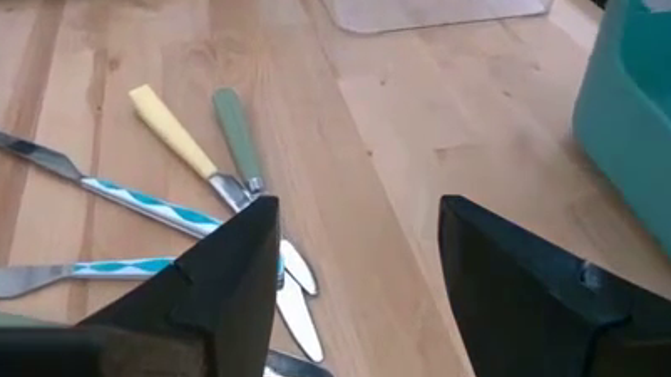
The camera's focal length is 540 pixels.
- Which side of the fingers is the silver blade located at (293,310) on, and how far over? Give it in inches.
- left: 0.7 inches
- Checking: how far is the silver blade located at (293,310) from my camera right now? Give it in inches.
- 11.2 inches
- Which side of the fingers is the green-handled knife located at (226,101) on, and how far over? Give it in inches.
- left: 2.8 inches
- What is the separation between the fingertips and the yellow handle located at (153,109)? Give it in inches.
- 12.2 inches
- Along the gripper's pointing direction, would the green-handled knife located at (226,101) lie beyond a 5 inches advance? Reply YES or NO.
- YES
- Up or down, going by the wrist camera, to point the end effector at the silver blade located at (293,310)?
- down
